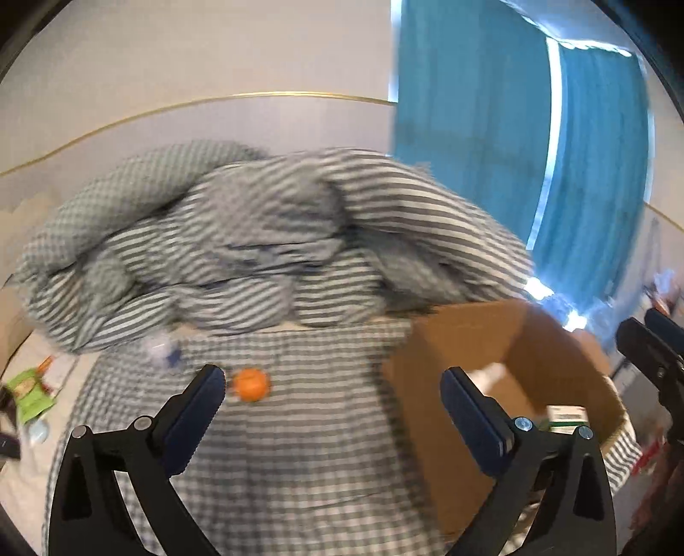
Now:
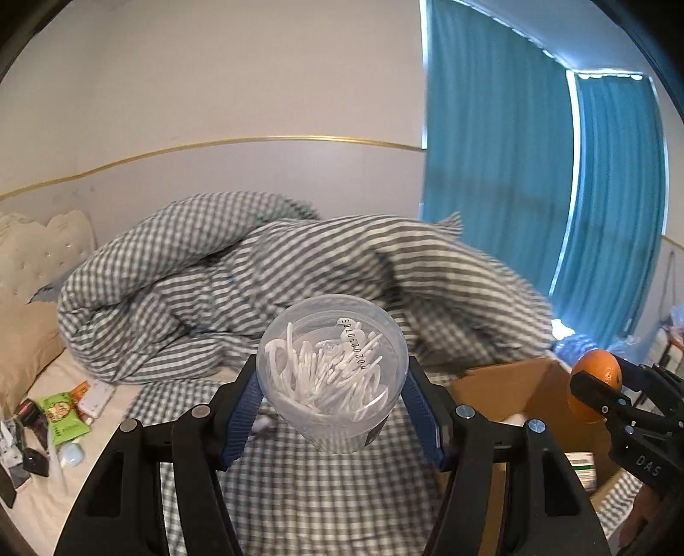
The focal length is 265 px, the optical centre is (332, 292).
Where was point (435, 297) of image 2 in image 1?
[395, 230]
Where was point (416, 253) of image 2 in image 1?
[370, 182]
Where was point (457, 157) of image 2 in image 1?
[428, 111]
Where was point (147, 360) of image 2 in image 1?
[105, 322]
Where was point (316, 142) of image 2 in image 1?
[279, 97]
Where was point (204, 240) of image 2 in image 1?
[152, 189]
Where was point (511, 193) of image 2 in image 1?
[485, 149]
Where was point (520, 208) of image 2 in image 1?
[495, 165]
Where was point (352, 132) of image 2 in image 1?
[317, 86]
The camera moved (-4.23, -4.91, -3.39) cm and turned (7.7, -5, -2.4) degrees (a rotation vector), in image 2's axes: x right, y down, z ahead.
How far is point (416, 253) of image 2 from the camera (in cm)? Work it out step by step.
In image 1: (370, 182)
Lens distortion: too large to triangulate
Depth ≈ 42.7 cm
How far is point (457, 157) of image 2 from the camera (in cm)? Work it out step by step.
In image 1: (428, 111)
Lens distortion: too large to triangulate
Depth ≈ 126.8 cm
